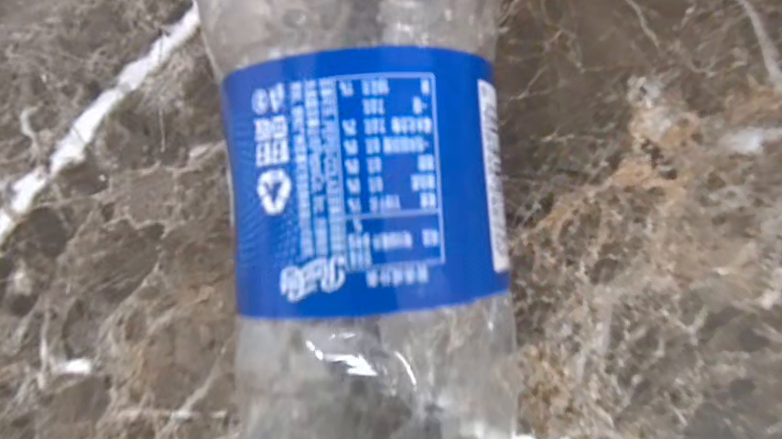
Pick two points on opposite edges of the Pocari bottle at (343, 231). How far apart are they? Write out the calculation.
True span ≈ 5.1 cm
Edges: (236, 236), (504, 226)
Span in pixels = sqrt((504 - 236)^2 + (236 - 226)^2) = 268 px
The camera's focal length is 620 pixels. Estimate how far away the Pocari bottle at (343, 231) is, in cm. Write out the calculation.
Depth = focal length * true span / span in pixels = 620 * 5.1 / 268 = 11.8 cm
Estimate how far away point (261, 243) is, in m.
0.113
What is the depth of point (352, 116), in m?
0.107
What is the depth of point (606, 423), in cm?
15.6
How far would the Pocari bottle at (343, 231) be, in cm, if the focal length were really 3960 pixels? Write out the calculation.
Depth = focal length * true span / span in pixels = 3960 * 5.1 / 268 = 75.4 cm
